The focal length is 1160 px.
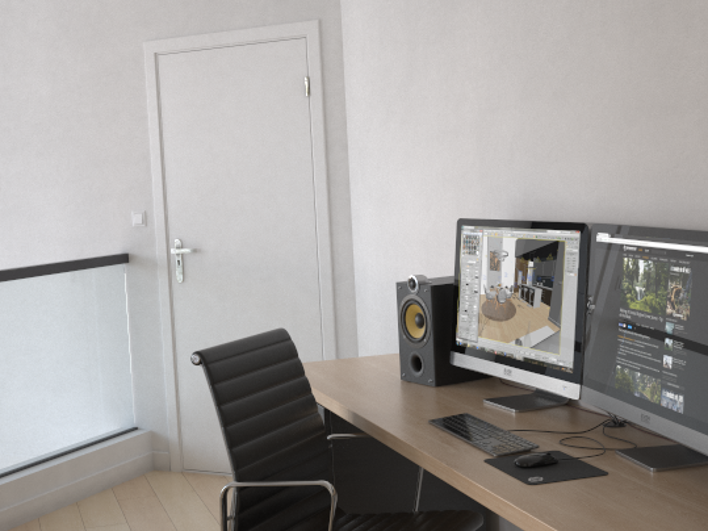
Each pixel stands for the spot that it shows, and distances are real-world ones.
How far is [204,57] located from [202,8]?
0.23m

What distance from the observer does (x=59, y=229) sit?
601 cm

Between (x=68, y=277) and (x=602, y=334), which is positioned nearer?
(x=602, y=334)

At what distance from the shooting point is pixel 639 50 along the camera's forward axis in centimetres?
292

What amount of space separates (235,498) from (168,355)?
9.10ft

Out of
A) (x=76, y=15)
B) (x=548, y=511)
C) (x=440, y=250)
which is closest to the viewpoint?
(x=548, y=511)

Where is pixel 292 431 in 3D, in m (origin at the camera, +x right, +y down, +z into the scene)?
(-0.18, 0.47, 3.32)

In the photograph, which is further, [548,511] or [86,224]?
[86,224]

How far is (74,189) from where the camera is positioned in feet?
19.5

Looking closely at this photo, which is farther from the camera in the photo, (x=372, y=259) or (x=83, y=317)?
(x=83, y=317)

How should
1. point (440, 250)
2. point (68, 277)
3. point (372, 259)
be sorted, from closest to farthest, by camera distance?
1. point (440, 250)
2. point (372, 259)
3. point (68, 277)

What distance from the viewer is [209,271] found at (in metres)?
5.60

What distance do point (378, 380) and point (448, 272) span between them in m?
0.54

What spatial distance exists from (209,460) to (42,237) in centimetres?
149

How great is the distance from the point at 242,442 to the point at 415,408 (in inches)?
22.6

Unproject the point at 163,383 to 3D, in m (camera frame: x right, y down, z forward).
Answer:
(-0.95, 0.59, 5.79)

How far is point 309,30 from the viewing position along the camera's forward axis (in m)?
5.23

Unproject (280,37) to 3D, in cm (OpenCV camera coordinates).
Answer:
(-34, -104, 530)

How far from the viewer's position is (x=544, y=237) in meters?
3.22

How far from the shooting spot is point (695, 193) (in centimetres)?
274

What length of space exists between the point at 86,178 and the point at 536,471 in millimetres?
3807

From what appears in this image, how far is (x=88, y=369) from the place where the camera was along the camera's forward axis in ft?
18.3

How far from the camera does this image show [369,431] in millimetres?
3279
